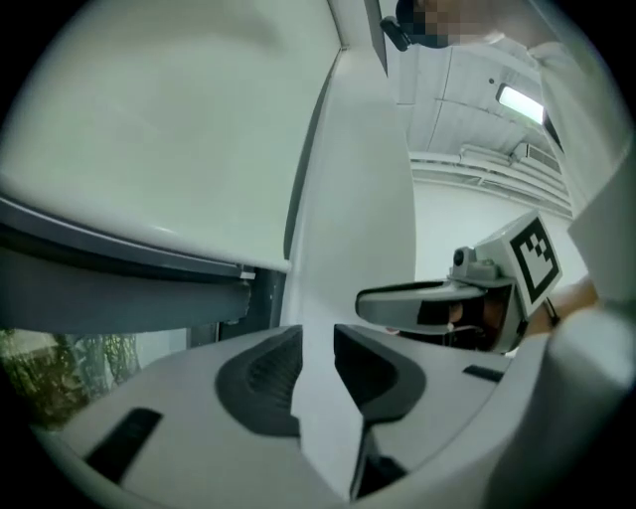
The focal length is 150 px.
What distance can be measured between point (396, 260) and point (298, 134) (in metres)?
0.324

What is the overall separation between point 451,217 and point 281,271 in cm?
219.2

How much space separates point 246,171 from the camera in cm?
16.6

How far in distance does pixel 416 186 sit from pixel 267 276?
219.4cm

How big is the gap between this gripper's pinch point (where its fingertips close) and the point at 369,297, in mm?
46

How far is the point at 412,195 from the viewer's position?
0.245 metres

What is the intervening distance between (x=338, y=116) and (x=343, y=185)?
0.853 feet

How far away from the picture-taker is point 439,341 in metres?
0.124

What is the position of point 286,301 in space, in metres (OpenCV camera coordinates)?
(-0.063, 0.094, 0.278)

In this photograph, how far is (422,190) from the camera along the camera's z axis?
1653 mm

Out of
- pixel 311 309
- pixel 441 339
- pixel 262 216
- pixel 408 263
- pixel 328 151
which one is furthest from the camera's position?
pixel 328 151

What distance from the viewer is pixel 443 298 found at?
0.300ft

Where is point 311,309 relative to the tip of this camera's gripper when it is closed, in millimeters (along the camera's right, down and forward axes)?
(-22, 50, 153)

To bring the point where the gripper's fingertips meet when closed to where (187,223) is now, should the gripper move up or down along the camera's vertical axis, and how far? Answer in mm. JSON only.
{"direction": "up", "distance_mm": 80}

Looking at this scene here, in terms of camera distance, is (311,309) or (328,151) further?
(328,151)

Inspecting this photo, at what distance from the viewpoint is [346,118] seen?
332 mm

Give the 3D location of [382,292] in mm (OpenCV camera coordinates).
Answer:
(58, 37, 130)

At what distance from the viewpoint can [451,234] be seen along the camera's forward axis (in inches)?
57.89

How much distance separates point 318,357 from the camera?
0.788 ft

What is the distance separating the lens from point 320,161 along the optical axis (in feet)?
1.063

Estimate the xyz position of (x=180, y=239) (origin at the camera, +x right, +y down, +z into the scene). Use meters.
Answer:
(-0.118, -0.012, 0.100)

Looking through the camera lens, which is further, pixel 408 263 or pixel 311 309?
pixel 311 309

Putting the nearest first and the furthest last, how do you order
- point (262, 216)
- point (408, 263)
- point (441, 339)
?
point (441, 339)
point (262, 216)
point (408, 263)

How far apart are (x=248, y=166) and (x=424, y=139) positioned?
7.256 feet

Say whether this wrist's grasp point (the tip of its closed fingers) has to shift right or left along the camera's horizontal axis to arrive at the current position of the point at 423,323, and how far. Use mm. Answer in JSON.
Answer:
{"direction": "right", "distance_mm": 75}

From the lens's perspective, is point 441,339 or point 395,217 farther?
point 395,217

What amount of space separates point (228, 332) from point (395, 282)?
338mm
